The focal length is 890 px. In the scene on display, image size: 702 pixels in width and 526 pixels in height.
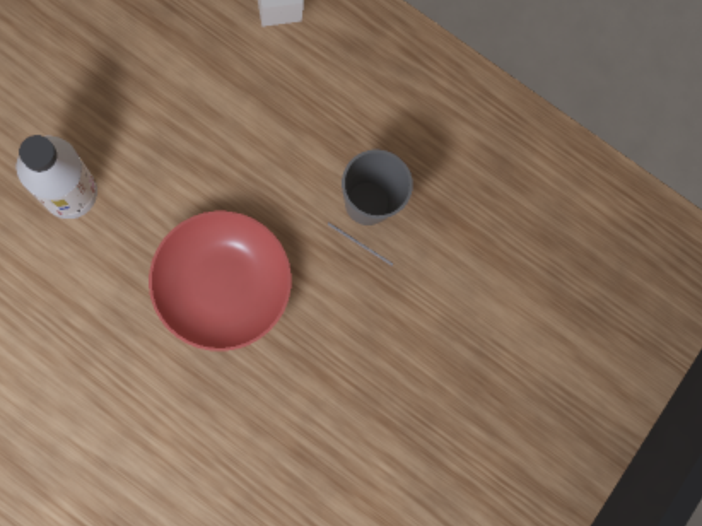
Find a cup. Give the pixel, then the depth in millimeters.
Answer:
(376, 187), 927 millimeters

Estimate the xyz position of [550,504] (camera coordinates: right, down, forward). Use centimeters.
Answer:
(19.8, 23.9, 89.2)

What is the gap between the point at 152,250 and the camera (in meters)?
0.895

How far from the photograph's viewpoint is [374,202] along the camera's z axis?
92.4 centimetres

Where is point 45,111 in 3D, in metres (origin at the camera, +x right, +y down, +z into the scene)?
(-0.317, -0.157, 0.909)

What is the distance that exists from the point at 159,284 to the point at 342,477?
0.857 feet

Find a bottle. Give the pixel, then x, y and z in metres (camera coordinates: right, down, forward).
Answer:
(57,176), at (-0.263, -0.077, 0.785)

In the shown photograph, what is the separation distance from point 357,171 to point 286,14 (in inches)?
7.53

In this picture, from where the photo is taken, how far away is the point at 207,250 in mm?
896

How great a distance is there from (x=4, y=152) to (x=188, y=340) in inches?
10.90

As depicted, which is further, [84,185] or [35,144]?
[84,185]

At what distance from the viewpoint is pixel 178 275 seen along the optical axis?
88.6cm

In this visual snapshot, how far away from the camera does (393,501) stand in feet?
2.875

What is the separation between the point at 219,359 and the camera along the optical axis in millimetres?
883

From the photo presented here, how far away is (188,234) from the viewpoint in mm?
884

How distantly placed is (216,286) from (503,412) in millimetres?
316

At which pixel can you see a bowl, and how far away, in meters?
(219, 280), 0.893 meters

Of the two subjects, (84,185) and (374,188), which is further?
(374,188)

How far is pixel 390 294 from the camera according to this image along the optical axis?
2.993 ft
